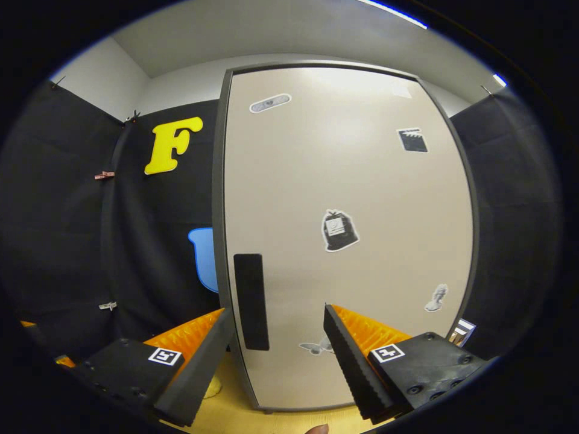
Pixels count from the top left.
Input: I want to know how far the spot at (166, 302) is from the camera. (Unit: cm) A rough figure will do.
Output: 56 cm
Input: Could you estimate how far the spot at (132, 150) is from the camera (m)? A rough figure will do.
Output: 0.59 m
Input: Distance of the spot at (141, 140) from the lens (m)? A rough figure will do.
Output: 0.59 m
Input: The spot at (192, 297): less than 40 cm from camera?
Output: no
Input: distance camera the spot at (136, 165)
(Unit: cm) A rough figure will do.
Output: 59 cm
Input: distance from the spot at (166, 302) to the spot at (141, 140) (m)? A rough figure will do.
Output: 0.78 m
